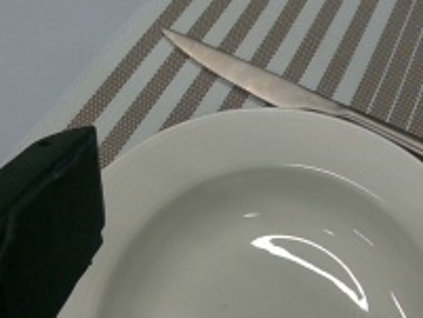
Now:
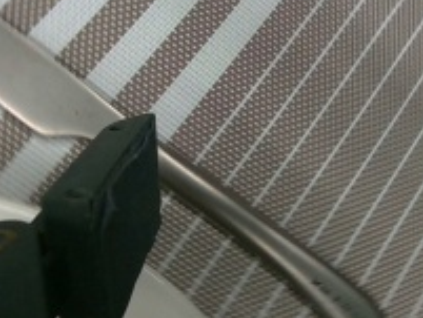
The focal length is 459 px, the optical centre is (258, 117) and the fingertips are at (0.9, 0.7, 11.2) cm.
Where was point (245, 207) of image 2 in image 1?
[403, 134]
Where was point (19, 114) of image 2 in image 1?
[275, 102]
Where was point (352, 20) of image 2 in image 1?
[421, 38]
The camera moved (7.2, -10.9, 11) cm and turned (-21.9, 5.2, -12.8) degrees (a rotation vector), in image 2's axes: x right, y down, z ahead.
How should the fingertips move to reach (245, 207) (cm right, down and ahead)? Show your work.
Same point in image 1: (403, 134)
Lens distortion: small
With the camera's turn undone = (403, 134) rotated by (21.9, -5.2, 12.8) degrees = (376, -16)
Shift in y = -16 - 207 = -223 px
Pixels from centre = -16 - 117 = -133 px
Depth = (focal length × move down - pixels from centre × move ahead) / shift = (459 × (-10.9) - (-133) × 11) / (-223) = (-5003.1 - (-1463)) / (-223) = -3540.1 / (-223) = 15.9 cm
Right of the camera = (x - centre x) × depth / focal length = (245 - 258) × 15.9 / 459 = -0.5 cm
Down from the camera = (y - centre y) × depth / focal length = (207 - 117) × 15.9 / 459 = 3.1 cm
From the fingertips = (right, down, depth) - fingertips = (-0.5, 3.1, 15.9) - (0.9, 0.7, 11.2) = (-1.4, 2.4, 4.7) cm
Between the fingers? no
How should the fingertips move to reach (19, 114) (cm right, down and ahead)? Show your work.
Same point in image 1: (275, 102)
Lens distortion: small
With the camera's turn undone = (275, 102) rotated by (21.9, -5.2, 12.8) degrees = (257, -84)
Shift in x = 257 - 19 = 238 px
Pixels from centre = 257 - 258 = -1 px
Depth = (focal length × move right - pixels from centre × move ahead) / shift = (459 × 7.2 - (-1) × 11) / 238 = (3304.8 - (-11)) / 238 = 3315.8 / 238 = 13.9 cm
Right of the camera = (x - centre x) × depth / focal length = (19 - 258) × 13.9 / 459 = -7.2 cm
Down from the camera = (y - centre y) × depth / focal length = (114 - 117) × 13.9 / 459 = -0.1 cm
From the fingertips = (right, down, depth) - fingertips = (-7.2, -0.1, 13.9) - (0.9, 0.7, 11.2) = (-8.1, -0.8, 2.7) cm
Between the fingers? no
